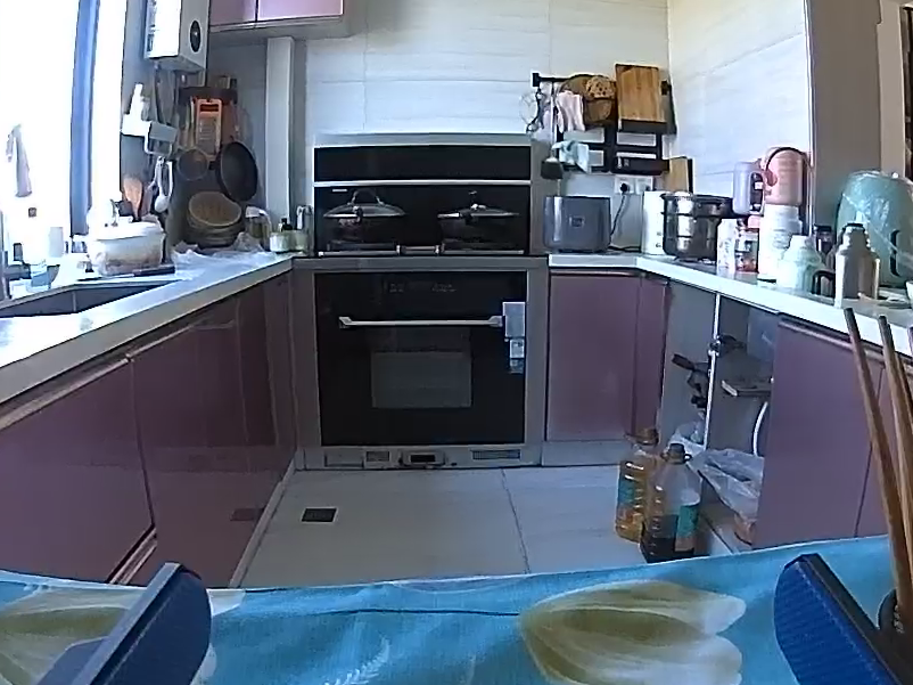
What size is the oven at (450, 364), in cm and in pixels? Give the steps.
Actual span ≈ 81.4 cm
Opposite edges: (315, 364), (540, 364)
Apparent span = 540 - 315 = 225 px
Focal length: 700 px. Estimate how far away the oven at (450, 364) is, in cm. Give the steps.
Depth = focal length * actual span / apparent span = 700 * 81.4 / 225 = 253.2 cm
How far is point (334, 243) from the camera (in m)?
2.595
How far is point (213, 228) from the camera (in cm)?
261.3
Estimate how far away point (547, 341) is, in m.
2.550
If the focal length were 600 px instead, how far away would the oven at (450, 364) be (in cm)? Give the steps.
Depth = focal length * actual span / apparent span = 600 * 81.4 / 225 = 217.1 cm
